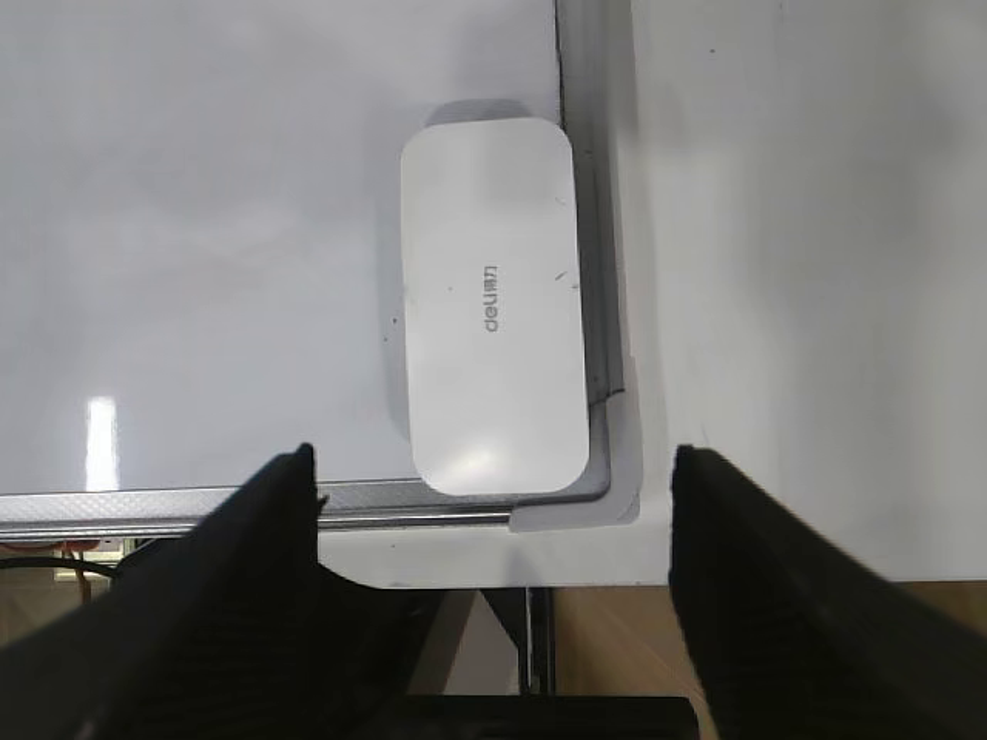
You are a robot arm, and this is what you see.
The side-to-side move that centers the gripper on the eraser is 0.4 cm right.
The eraser has a depth from the camera of 26.4 cm.
